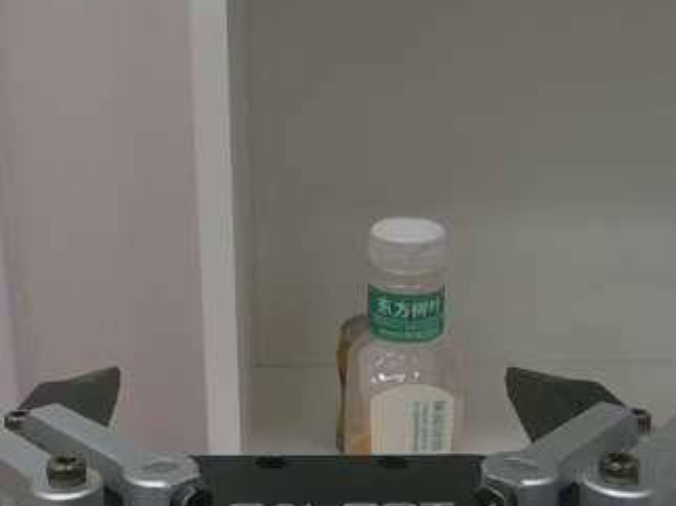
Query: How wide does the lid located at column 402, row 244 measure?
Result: approximately 40 mm
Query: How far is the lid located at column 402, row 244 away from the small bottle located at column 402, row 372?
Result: approximately 68 mm
